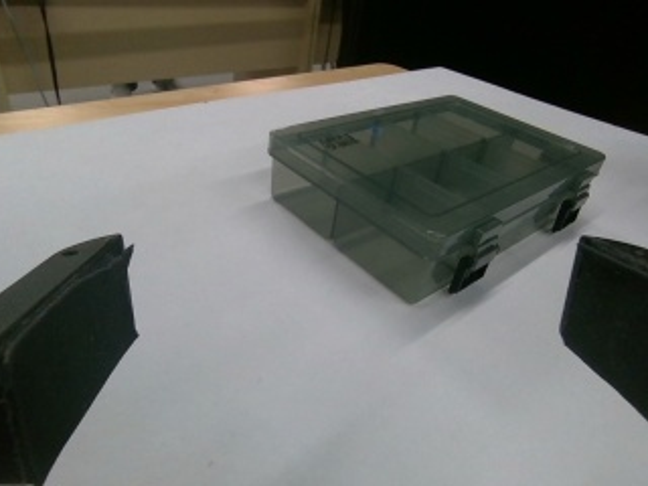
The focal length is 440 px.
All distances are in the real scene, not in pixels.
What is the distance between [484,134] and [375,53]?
1.25 metres

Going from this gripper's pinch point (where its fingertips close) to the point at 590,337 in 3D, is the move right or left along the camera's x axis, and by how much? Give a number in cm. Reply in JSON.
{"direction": "right", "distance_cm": 5.0}

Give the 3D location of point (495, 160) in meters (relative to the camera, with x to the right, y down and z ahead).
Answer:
(0.120, -0.058, 0.315)

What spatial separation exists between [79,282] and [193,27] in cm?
169.9

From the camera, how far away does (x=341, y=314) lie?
0.22 metres

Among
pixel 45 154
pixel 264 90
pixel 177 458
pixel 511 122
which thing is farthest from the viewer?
pixel 264 90

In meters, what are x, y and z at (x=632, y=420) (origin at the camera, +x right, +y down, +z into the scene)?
(0.131, 0.076, 0.194)

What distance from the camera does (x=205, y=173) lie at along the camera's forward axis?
315 mm

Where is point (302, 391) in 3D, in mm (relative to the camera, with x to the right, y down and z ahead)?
(-9, 61, 180)

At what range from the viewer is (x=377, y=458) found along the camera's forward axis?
0.16m

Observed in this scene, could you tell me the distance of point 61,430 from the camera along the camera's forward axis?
0.07 meters

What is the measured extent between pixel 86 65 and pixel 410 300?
1.53 m

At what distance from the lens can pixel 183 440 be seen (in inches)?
6.12

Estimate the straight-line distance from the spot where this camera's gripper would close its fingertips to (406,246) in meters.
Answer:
0.11

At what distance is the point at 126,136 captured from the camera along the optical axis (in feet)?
1.14

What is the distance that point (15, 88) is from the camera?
1275mm

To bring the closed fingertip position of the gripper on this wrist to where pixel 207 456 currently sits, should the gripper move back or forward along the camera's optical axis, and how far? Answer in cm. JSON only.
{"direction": "forward", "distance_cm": 4.0}

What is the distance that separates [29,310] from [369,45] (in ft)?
5.20

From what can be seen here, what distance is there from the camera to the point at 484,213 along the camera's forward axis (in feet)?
0.75

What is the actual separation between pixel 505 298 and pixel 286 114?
27.8cm

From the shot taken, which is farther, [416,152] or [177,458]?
[416,152]

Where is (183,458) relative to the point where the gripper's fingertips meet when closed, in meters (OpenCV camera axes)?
(-0.053, 0.073, 0.038)

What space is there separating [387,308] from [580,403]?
0.09 metres

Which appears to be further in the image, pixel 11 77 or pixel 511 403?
pixel 11 77

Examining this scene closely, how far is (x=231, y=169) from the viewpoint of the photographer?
32.6cm

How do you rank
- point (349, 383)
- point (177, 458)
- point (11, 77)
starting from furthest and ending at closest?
1. point (11, 77)
2. point (349, 383)
3. point (177, 458)
